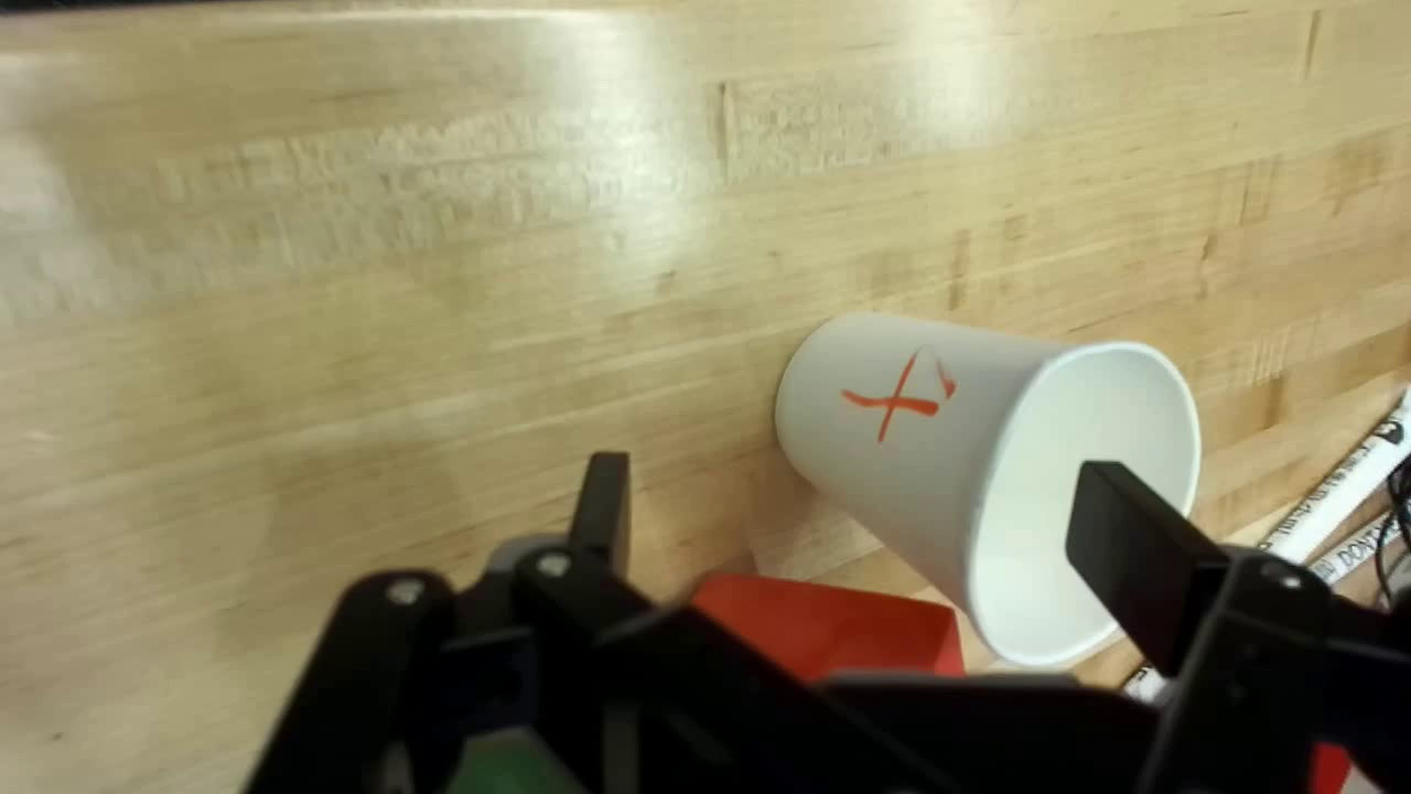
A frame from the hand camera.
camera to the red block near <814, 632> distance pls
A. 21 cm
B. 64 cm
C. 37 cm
A
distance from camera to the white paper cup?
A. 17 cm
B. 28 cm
A
